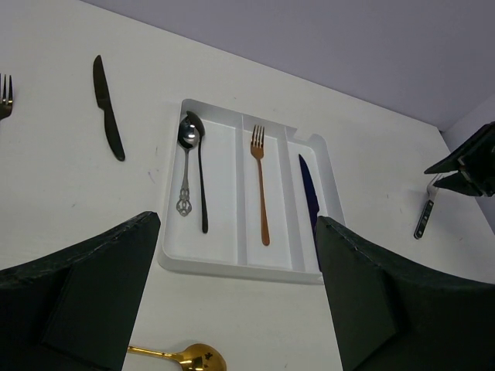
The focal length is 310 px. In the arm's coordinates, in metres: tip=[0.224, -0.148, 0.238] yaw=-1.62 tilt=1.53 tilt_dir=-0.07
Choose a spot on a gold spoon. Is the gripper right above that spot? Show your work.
Gold spoon: at (199, 357)
Going straight down, the gripper lands at: (152, 323)
Error right in the image ≈ 0.050 m
Error up in the image ≈ -0.031 m
Image right, in the arm's axes = (cos(yaw), sin(yaw)) = (cos(-1.62), sin(-1.62)) = (-0.049, -0.999)
Image up, in the arm's axes = (-sin(yaw), cos(yaw)) = (0.999, -0.049)
Move = error right * image right + error up * image up = 0.050 * (-0.049, -0.999) + (-0.031) * (0.999, -0.049) = (-0.033, -0.048) m
New position = tip + move = (0.224, -0.148) + (-0.033, -0.048) = (0.191, -0.196) m
Length of the move = sqrt((-0.033)^2 + (-0.048)^2) = 0.058 m
Lined up (within 0.02 m)? 0.058 >= 0.02, so no
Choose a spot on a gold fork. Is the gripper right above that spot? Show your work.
Gold fork: at (258, 133)
Going straight down, the gripper lands at: (152, 323)
Error right in the image ≈ 0.114 m
Error up in the image ≈ 0.312 m
Image right, in the arm's axes = (cos(yaw), sin(yaw)) = (cos(-1.62), sin(-1.62)) = (-0.049, -0.999)
Image up, in the arm's axes = (-sin(yaw), cos(yaw)) = (0.999, -0.049)
Move = error right * image right + error up * image up = 0.114 * (-0.049, -0.999) + 0.312 * (0.999, -0.049) = (0.306, -0.129) m
New position = tip + move = (0.224, -0.148) + (0.306, -0.129) = (0.530, -0.277) m
Length of the move = sqrt(0.306^2 + (-0.129)^2) = 0.332 m
Lined up (within 0.02 m)? 0.332 >= 0.02, so no
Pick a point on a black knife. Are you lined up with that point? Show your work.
Black knife: at (102, 93)
Going straight down, the gripper lands at: (152, 323)
Error right in the image ≈ -0.136 m
Error up in the image ≈ 0.309 m
Image right, in the arm's axes = (cos(yaw), sin(yaw)) = (cos(-1.62), sin(-1.62)) = (-0.049, -0.999)
Image up, in the arm's axes = (-sin(yaw), cos(yaw)) = (0.999, -0.049)
Move = error right * image right + error up * image up = -0.136 * (-0.049, -0.999) + 0.309 * (0.999, -0.049) = (0.315, 0.121) m
New position = tip + move = (0.224, -0.148) + (0.315, 0.121) = (0.539, -0.027) m
Length of the move = sqrt(0.315^2 + 0.121^2) = 0.337 m
Lined up (within 0.02 m)? 0.337 >= 0.02, so no
